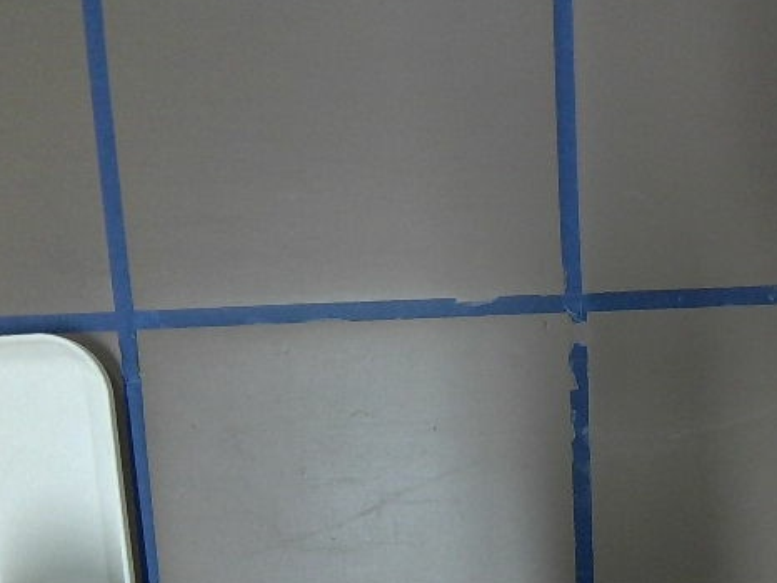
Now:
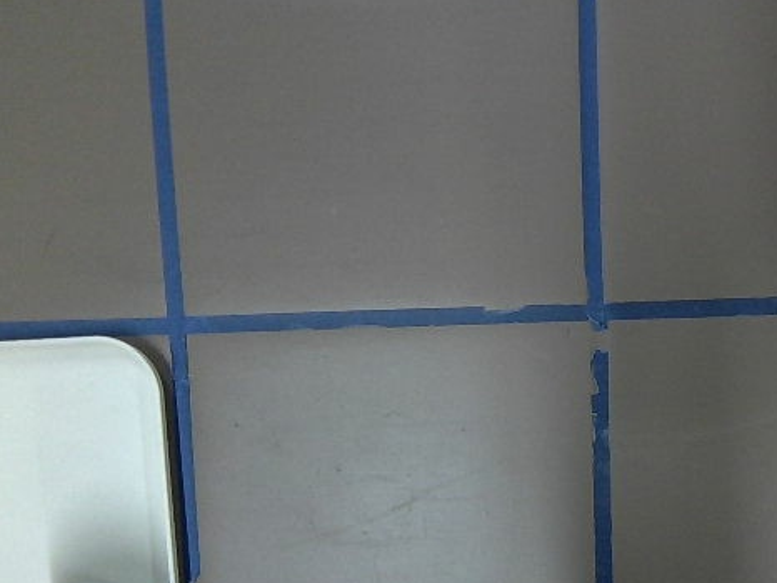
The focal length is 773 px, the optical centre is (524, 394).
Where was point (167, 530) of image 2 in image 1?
[122, 538]
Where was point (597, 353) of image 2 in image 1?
[576, 347]
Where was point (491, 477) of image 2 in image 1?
[464, 478]
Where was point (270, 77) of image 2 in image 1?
[219, 51]
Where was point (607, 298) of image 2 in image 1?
[586, 288]
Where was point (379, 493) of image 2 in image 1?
[346, 497]
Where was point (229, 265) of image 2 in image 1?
[180, 256]
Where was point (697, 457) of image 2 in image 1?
[682, 455]
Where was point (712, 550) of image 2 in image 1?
[698, 552]
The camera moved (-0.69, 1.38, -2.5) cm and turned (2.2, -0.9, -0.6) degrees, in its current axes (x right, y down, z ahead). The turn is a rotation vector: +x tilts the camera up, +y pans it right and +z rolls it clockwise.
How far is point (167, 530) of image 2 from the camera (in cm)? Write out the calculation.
Same point in image 1: (122, 538)
Lens distortion: small
Corrected for the turn = (122, 538) rotated by (-2.2, 0.9, 0.6) degrees = (133, 563)
Parallax in x = 133 − 167 = -34 px
Pixels from centre = 133 − 524 = -391 px
Depth = (focal length × move right − pixels from centre × move ahead) / parallax = (773 × (-0.69) − (-391) × (-2.5)) / (-34) = (-533.37 − 977.5) / (-34) = -1510.87 / (-34) = 44.4 cm
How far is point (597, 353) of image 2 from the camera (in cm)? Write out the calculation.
Same point in image 1: (576, 347)
Lens distortion: small
Corrected for the turn = (576, 347) rotated by (-2.2, 0.9, 0.6) degrees = (588, 377)
Parallax in y = 377 − 353 = 24 px
Pixels from centre = 377 − 394 = -17 px
Depth = (focal length × move down − pixels from centre × move ahead) / parallax = (773 × 1.38 − (-17) × (-2.5)) / 24 = (1066.74 − 42.5) / 24 = 1024.24 / 24 = 42.7 cm
